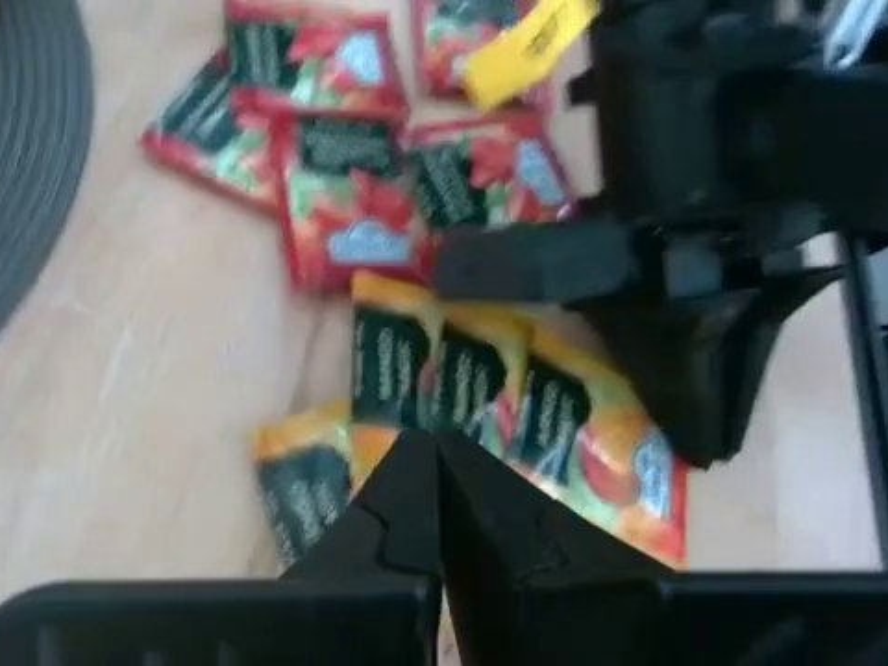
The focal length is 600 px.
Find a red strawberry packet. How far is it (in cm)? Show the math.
Location: (313, 58)
Edge pixels: (229, 52), (397, 66)
Apparent span = sqrt((397 - 229)**2 + (66 - 52)**2) = 169 px
True span ~ 7.2 cm
Distance = focal length * true span / apparent span = 600 * 7.2 / 169 = 25.6 cm
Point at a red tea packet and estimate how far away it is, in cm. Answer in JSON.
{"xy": [350, 221], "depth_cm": 22.2}
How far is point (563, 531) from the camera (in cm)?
6.7
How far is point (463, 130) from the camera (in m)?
0.257
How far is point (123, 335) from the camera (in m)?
0.198
